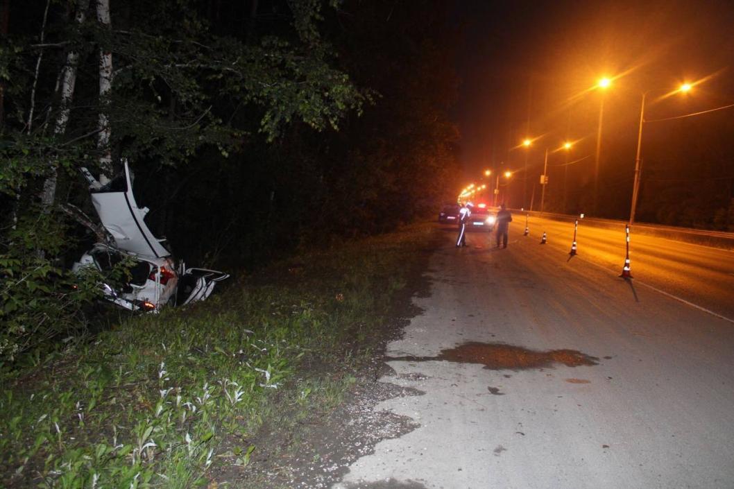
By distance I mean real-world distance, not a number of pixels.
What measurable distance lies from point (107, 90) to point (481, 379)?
23.8 ft

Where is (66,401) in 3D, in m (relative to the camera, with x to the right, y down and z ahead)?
(-2.62, 1.37, 4.31)

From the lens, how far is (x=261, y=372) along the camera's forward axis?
524 centimetres

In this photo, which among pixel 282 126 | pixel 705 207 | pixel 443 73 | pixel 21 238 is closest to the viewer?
pixel 21 238

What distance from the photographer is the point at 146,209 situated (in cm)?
833

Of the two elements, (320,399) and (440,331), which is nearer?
(320,399)

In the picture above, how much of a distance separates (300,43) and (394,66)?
11.2 m

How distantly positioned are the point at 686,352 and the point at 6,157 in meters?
8.86

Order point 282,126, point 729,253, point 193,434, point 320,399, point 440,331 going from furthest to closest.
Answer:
point 729,253 → point 282,126 → point 440,331 → point 320,399 → point 193,434

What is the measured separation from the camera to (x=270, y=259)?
17844 mm

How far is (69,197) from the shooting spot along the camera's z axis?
809cm

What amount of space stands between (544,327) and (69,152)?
24.1 feet

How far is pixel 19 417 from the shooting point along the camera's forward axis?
12.9 feet

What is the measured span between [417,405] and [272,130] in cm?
484

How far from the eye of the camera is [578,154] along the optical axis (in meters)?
74.1

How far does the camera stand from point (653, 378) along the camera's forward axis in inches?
227

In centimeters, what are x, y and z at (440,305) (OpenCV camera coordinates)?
(145, 121, 979)

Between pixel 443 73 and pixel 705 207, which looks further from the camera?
pixel 705 207

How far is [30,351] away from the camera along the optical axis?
5.87 meters

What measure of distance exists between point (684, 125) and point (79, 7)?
52.7 m

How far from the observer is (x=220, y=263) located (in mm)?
17266

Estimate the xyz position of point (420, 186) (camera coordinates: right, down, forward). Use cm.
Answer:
(349, -378, 3244)

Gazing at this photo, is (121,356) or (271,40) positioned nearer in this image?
(121,356)
